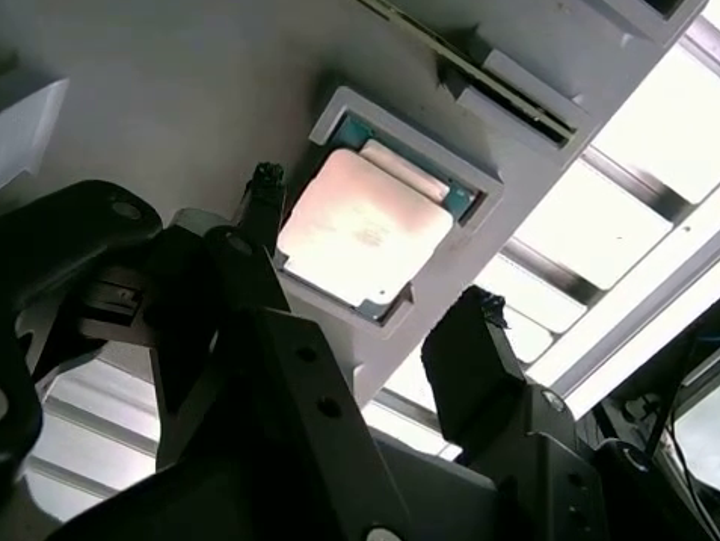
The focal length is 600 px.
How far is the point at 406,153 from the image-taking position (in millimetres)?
175

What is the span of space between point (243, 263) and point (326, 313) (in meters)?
0.108

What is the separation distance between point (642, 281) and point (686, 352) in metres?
1.007

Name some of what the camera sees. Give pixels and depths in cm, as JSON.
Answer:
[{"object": "cpu", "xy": [363, 230], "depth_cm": 18.2}]

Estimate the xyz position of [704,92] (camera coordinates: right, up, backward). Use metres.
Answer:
(0.102, 0.053, -0.186)

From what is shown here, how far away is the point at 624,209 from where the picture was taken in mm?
205

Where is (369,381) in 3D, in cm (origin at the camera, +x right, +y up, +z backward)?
(0.3, -4.3, -23.0)

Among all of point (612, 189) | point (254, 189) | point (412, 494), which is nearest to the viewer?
point (412, 494)

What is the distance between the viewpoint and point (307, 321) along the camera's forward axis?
94 mm

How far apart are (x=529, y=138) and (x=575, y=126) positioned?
0.038ft

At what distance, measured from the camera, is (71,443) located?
9.94 inches

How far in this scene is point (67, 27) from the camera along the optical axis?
16.4 cm

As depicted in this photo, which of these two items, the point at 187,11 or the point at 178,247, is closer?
the point at 178,247

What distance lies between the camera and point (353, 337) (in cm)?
21.9

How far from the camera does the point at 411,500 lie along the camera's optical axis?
7.8 centimetres

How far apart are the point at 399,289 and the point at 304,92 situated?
66 mm

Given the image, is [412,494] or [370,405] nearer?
[412,494]

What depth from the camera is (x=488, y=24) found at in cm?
16.7
